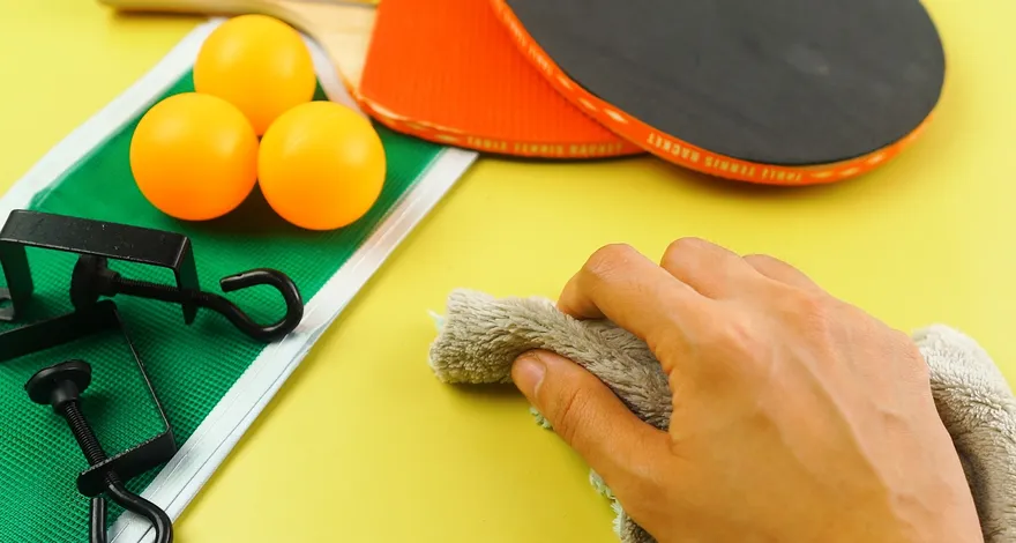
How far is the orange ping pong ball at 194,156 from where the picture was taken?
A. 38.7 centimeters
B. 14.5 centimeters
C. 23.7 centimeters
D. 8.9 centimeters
A
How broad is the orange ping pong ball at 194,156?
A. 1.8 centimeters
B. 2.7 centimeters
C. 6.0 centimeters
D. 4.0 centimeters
D
